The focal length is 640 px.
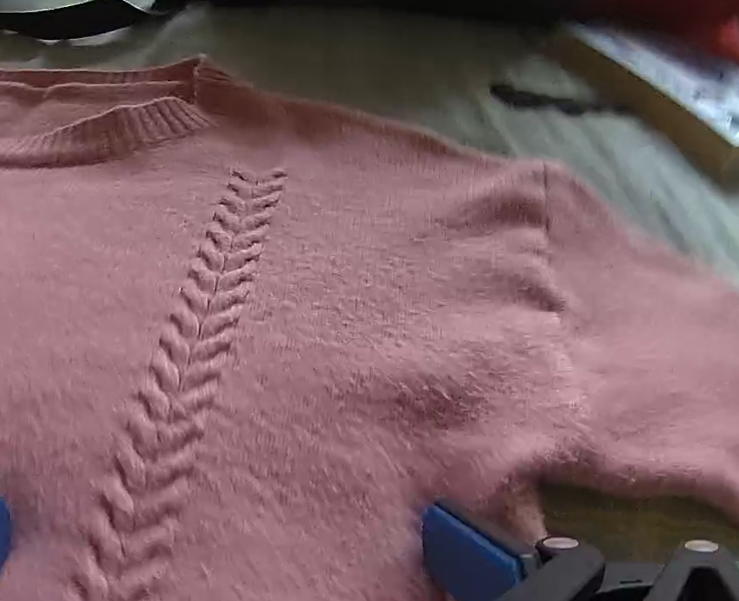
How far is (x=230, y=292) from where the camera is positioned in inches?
7.77

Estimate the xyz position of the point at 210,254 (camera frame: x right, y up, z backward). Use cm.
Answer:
(-5.3, 1.6, -21.0)

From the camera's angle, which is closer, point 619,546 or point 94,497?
point 94,497

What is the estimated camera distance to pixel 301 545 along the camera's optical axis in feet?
0.463

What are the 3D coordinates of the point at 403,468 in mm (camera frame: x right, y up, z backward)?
(10, -42, -161)

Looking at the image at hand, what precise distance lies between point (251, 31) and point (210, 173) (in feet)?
0.651

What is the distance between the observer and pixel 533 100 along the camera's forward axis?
39.5 centimetres

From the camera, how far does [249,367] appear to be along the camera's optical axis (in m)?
0.177

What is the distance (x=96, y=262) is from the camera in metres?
0.199

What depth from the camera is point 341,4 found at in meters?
0.456

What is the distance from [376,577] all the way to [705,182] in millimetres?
366

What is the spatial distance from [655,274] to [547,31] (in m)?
0.337

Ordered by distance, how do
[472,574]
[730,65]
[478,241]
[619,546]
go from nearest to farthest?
[472,574], [619,546], [478,241], [730,65]

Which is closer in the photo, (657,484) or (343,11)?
(657,484)

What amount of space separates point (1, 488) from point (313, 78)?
0.287m

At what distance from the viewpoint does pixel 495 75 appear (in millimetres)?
412

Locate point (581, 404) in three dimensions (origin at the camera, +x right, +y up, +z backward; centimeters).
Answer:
(6.3, -2.9, -18.0)

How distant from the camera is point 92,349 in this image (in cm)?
17.1

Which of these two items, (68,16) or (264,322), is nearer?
(264,322)

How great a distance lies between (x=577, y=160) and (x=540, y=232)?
0.397 ft

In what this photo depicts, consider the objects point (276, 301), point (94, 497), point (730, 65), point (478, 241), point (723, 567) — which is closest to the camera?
point (723, 567)

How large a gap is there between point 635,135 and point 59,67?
0.371m

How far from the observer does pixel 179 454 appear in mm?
151
